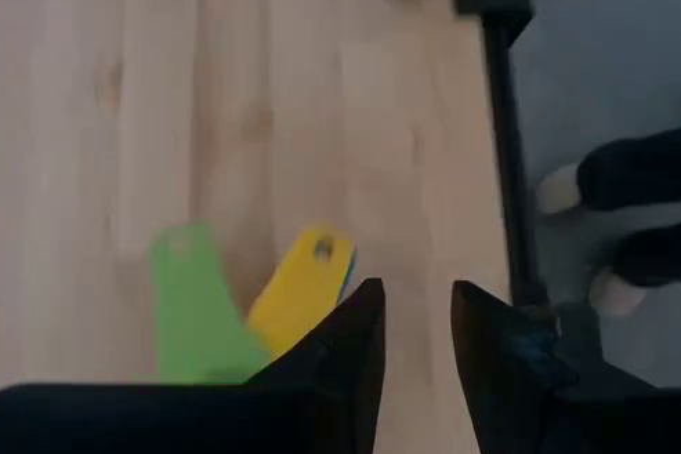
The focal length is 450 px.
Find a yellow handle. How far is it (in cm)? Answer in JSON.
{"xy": [301, 289], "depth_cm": 21.5}
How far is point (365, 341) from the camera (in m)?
0.072
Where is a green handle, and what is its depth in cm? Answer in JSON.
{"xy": [195, 307], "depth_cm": 20.1}
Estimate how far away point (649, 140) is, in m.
0.922
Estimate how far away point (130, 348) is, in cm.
25.3
